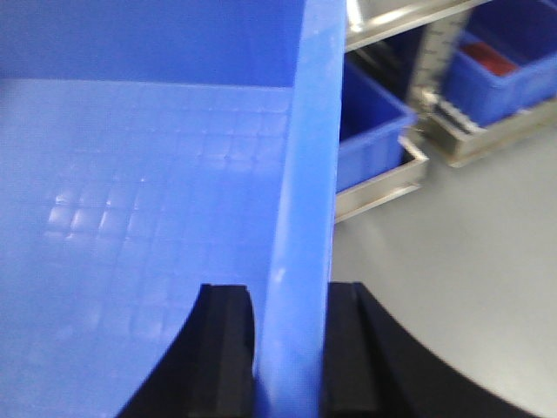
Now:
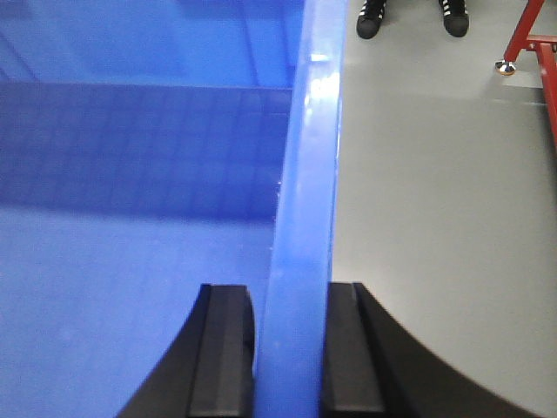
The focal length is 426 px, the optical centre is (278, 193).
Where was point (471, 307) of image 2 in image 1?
[477, 310]
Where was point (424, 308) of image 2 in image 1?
[428, 310]
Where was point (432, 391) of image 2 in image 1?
on the gripper
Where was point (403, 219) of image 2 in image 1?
[407, 219]
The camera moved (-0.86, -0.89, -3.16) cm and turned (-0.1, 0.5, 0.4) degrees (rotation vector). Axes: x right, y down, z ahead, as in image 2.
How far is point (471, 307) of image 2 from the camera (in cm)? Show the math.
Same point in image 1: (477, 310)
Lens distortion: small
Corrected for the turn = (477, 310) rotated by (0.1, -0.5, -0.4) degrees = (473, 307)
Disparity in x = 473 - 471 = 2 px, too small to triangulate
Depth by eye ≈ 113.7 cm
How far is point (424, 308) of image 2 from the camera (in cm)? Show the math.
Same point in image 1: (428, 310)
Lens distortion: small
Corrected for the turn = (428, 310) rotated by (0.1, -0.5, -0.4) degrees = (425, 308)
Disparity in x = 425 - 424 = 1 px, too small to triangulate
Depth by eye ≈ 115.3 cm
